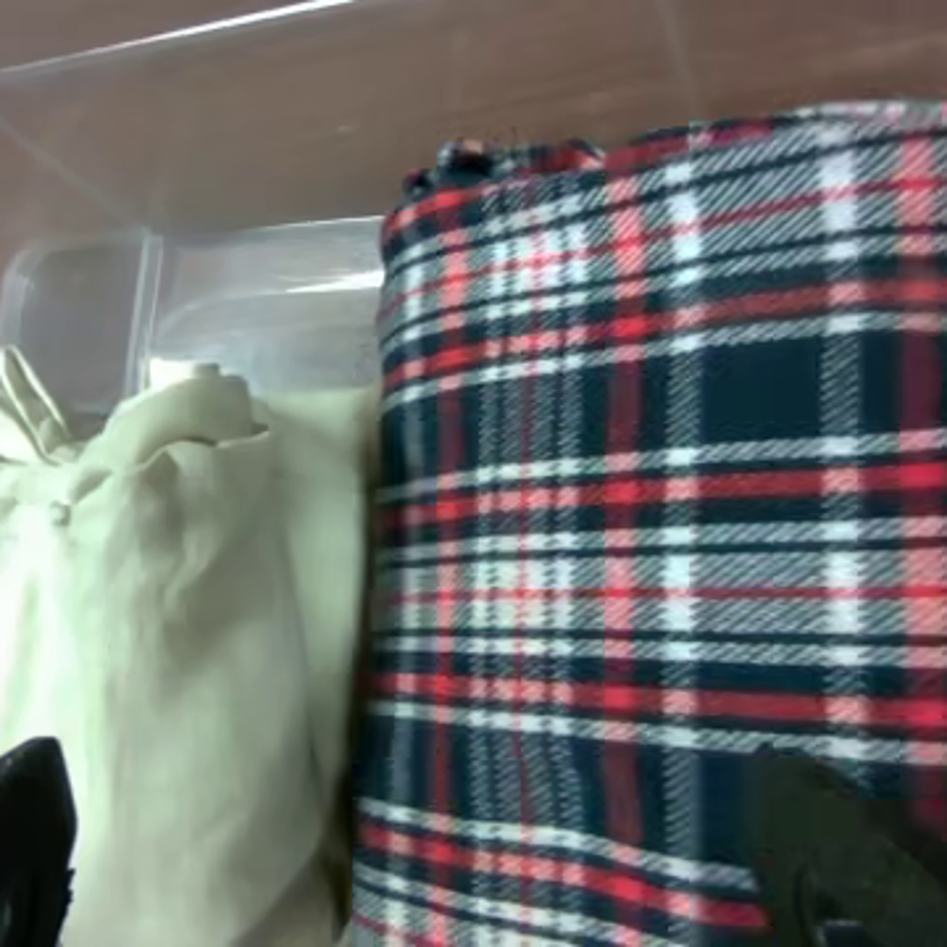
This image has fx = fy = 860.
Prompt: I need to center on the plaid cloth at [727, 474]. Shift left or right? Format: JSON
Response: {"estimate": "right"}

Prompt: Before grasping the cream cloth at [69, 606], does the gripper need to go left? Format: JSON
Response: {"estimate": true}

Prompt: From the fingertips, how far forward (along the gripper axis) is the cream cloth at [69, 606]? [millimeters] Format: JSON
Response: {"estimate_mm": 81}

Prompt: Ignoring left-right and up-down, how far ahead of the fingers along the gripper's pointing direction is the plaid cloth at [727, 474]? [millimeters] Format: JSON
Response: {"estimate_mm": 72}

